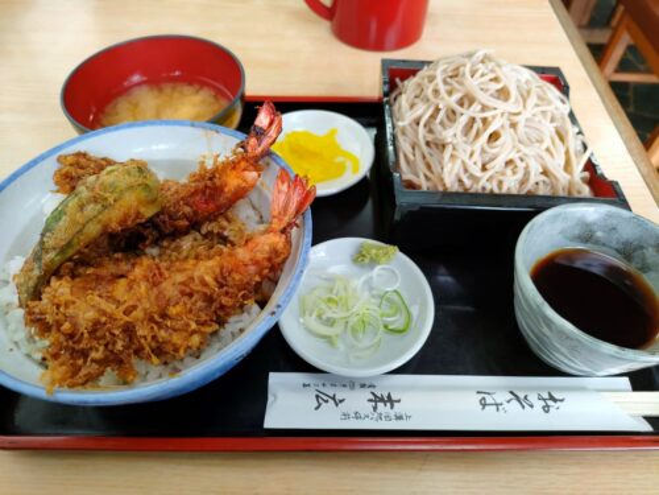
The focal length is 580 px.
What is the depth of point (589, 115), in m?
0.467
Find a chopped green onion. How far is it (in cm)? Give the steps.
Pixel: (356, 310)
Edge pixels: (301, 317), (406, 305)
Apparent size = sqrt((406 - 301)^2 + (317 - 305)^2) = 106 px
True size ≈ 6.1 cm
Distance from the camera = focal length * true size / apparent size = 580 * 6.1 / 106 = 33.4 cm
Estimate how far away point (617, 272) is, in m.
0.333
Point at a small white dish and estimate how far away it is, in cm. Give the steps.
Pixel: (389, 343)
Edge pixels: (285, 310), (434, 317)
Apparent size = sqrt((434 - 285)^2 + (317 - 310)^2) = 149 px
True size ≈ 8.4 cm
Distance from the camera = focal length * true size / apparent size = 580 * 8.4 / 149 = 32.7 cm
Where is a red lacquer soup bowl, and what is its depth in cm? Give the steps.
Pixel: (153, 71)
Edge pixels: (63, 85), (241, 66)
Apparent size = sqrt((241 - 63)^2 + (85 - 66)^2) = 179 px
True size ≈ 12.6 cm
Distance from the camera = focal length * true size / apparent size = 580 * 12.6 / 179 = 40.8 cm
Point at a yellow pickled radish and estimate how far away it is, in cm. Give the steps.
Pixel: (316, 155)
Edge pixels: (274, 144), (359, 168)
Apparent size = sqrt((359 - 274)^2 + (168 - 144)^2) = 88 px
True size ≈ 6.2 cm
Distance from the camera = focal length * true size / apparent size = 580 * 6.2 / 88 = 40.9 cm
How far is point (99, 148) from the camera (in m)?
0.337
